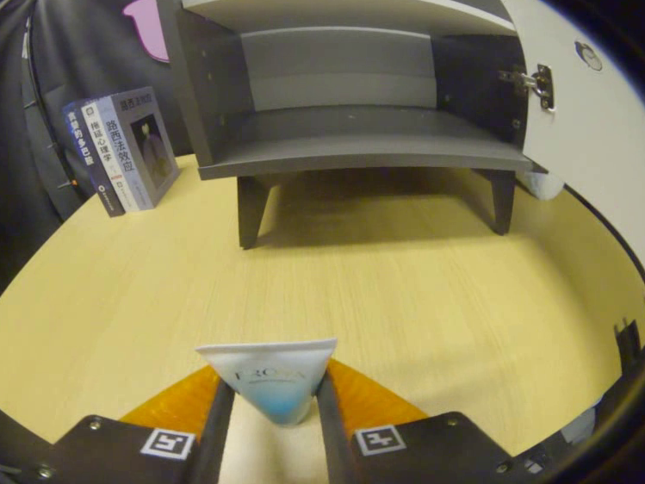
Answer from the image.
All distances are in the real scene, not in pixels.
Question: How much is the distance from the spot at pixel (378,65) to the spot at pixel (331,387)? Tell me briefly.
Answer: Approximately 51.3 centimeters.

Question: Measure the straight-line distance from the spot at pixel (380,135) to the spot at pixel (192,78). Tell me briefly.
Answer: Estimated: 19.6 centimeters.

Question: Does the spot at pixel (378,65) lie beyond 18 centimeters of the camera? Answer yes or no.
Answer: yes

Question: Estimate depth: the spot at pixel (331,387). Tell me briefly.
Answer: Approximately 10.9 centimeters.

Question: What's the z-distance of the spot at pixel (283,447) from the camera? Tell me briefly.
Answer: It's 14.2 centimeters away.

